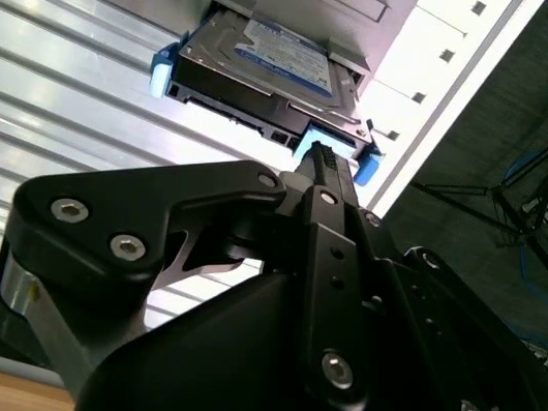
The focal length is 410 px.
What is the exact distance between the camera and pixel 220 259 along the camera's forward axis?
0.358ft

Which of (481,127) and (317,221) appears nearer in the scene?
(317,221)

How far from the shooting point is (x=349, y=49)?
12.38 inches

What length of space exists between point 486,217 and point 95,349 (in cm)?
119.4

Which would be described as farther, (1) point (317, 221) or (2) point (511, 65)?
(2) point (511, 65)

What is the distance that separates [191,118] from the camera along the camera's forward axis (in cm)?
36.5

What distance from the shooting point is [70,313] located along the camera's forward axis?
72 mm

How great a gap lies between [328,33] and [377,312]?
26.8 centimetres

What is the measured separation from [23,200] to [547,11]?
51.80 inches

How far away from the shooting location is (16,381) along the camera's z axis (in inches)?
33.62

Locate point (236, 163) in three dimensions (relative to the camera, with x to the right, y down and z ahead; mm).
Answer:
(-10, -12, 116)

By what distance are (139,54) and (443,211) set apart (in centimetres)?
125.5

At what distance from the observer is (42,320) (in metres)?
0.076

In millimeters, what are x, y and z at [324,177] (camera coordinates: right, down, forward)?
(17, -10, 139)

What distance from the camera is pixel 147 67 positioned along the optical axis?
1.122ft

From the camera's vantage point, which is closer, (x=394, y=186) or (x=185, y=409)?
(x=185, y=409)

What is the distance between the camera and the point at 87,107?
14.33 inches

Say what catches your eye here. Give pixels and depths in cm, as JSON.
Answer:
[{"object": "disk", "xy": [266, 60], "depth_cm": 22.2}]
